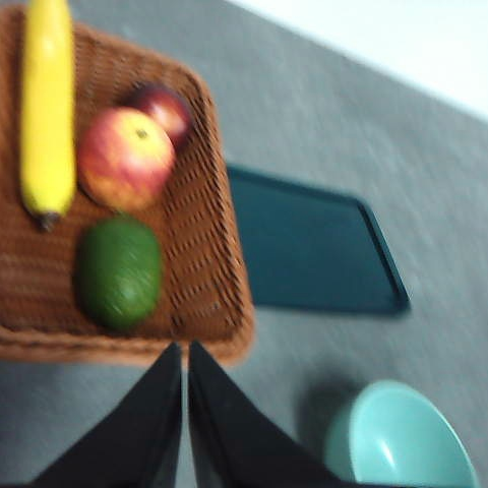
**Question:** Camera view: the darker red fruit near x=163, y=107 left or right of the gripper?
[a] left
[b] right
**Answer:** a

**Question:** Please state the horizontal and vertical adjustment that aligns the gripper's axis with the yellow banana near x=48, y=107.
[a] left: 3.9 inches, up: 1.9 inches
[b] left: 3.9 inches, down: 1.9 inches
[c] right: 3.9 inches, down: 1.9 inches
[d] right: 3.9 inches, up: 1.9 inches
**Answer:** a

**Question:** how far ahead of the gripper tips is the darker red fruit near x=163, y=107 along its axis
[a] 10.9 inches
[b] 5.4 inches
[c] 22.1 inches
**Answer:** a

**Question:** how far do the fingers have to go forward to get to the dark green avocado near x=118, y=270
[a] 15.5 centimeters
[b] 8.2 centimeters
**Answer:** a

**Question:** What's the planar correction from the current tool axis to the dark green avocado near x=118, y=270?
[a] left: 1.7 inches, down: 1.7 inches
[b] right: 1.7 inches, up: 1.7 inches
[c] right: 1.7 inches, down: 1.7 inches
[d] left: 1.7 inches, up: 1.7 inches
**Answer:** a

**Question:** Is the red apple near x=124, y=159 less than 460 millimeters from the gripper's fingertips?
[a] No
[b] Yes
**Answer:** b

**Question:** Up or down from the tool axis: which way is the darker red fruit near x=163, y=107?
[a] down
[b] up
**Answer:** b

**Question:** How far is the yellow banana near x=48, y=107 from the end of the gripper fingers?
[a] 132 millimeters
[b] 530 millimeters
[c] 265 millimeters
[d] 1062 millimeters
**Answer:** c

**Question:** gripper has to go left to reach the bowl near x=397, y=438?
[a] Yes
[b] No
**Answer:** b

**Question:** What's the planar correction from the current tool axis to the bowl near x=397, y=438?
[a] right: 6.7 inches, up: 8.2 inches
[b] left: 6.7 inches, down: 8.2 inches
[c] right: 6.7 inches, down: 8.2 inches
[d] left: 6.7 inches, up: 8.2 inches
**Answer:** c

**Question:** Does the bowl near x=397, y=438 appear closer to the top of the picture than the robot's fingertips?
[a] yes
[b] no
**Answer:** b

